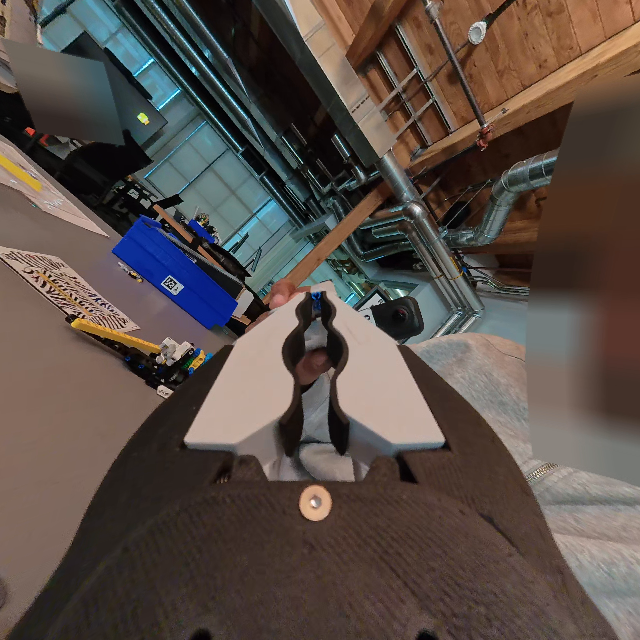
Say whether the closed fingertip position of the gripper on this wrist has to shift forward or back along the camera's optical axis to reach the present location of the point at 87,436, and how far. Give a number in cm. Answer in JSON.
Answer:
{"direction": "forward", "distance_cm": 5.1}

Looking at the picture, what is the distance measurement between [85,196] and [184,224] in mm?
822

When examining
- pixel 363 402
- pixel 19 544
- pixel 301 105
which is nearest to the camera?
pixel 363 402

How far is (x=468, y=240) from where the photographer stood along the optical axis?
274.3 centimetres

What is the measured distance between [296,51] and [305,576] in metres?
3.417

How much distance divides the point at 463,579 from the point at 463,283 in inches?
134.66

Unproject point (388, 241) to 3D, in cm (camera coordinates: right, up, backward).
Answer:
(106.1, 121.1, -415.9)

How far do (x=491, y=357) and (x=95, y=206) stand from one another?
10.182 feet

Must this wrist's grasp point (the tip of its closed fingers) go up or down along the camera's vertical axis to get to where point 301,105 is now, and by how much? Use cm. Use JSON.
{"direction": "up", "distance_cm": 314.2}

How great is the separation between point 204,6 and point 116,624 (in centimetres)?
626.1

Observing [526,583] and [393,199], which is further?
[393,199]

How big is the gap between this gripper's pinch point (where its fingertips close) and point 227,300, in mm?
570

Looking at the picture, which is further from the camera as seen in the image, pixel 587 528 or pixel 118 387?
pixel 118 387

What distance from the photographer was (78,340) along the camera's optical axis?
0.280 metres

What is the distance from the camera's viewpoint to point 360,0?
2533mm

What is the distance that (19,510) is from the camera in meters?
0.141

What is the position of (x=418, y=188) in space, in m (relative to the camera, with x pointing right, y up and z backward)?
(1.242, 1.664, -3.397)

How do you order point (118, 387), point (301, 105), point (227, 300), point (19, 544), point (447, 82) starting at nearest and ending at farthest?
point (19, 544)
point (118, 387)
point (227, 300)
point (447, 82)
point (301, 105)

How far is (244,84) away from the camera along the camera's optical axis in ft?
13.351

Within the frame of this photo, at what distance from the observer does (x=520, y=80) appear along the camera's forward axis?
2.103 meters

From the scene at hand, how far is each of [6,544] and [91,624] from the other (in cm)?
16.2

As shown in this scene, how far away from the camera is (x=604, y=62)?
4.910 ft

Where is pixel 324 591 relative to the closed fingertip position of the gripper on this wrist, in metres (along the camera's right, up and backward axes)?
(0.001, -0.055, 0.112)

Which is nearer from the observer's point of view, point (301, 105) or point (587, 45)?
point (587, 45)

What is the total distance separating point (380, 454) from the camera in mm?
66

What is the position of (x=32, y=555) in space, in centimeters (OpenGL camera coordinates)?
(-14.1, -11.6, -13.2)

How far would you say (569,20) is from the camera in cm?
170.6
